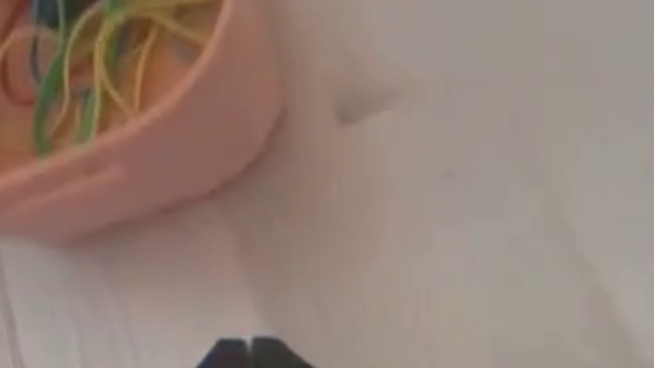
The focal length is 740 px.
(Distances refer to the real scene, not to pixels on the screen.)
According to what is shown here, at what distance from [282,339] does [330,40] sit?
10.3cm

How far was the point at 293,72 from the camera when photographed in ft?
0.868

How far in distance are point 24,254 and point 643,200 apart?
8.20 inches

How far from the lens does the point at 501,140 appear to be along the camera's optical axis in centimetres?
23.8

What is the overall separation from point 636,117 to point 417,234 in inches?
2.63

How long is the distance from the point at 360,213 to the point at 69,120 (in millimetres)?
120

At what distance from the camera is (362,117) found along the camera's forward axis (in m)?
0.253

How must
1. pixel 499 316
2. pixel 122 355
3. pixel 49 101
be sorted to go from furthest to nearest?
pixel 49 101 > pixel 122 355 > pixel 499 316

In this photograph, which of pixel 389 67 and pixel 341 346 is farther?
pixel 389 67

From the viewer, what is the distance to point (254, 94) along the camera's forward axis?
0.219 m

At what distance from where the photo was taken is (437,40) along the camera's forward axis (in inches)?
10.00

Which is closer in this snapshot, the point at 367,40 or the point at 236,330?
the point at 236,330

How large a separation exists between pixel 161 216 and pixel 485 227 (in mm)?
109

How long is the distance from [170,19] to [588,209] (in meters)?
0.154

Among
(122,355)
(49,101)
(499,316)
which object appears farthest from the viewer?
(49,101)

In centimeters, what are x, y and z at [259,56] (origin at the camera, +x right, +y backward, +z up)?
(-2.0, -21.6, 3.6)

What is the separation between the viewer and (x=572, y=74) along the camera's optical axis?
23.9 centimetres

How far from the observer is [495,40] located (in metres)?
0.249

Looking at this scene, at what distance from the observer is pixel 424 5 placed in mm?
259

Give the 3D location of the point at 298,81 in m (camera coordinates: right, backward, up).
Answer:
(-0.011, -0.263, 0.035)

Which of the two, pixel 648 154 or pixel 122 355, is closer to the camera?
pixel 648 154

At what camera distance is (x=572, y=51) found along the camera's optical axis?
0.241 meters

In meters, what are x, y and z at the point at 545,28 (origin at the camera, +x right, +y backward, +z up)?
(0.063, -0.246, 0.046)
